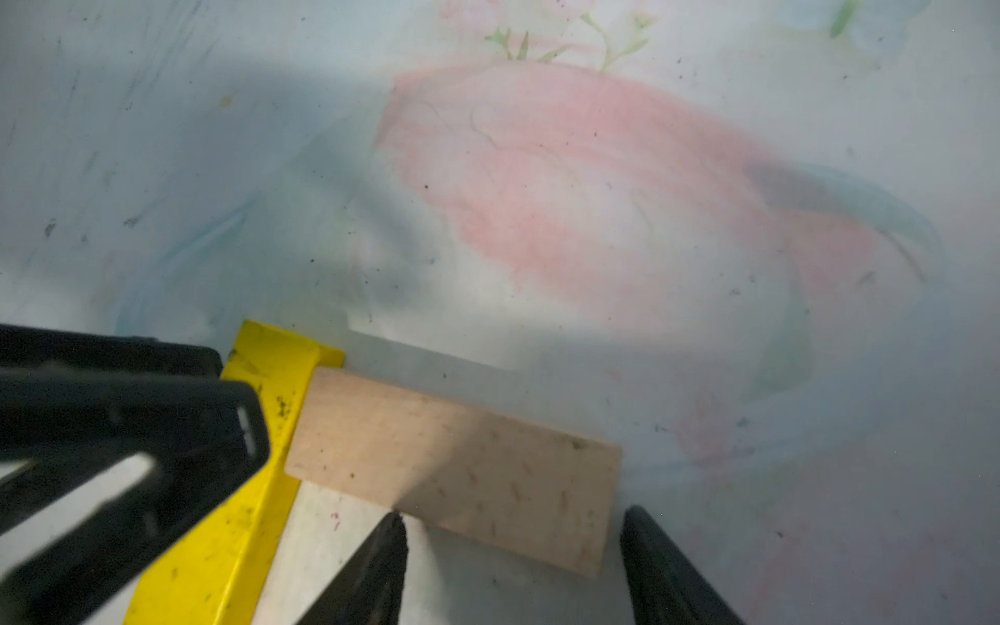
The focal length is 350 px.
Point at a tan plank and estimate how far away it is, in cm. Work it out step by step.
Position in the image: (505, 480)
Edges: (299, 419), (610, 512)
Apparent span = √((610 − 299)² + (512 − 419)²) = 325 px
Actual span ≈ 8.9 cm
Distance from the camera = focal length × actual span / apparent span = 350 × 8.9 / 325 = 9.6 cm
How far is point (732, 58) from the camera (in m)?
0.121
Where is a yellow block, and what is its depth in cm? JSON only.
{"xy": [199, 587], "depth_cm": 9.8}
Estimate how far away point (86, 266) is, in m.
0.146
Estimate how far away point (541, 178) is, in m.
0.122
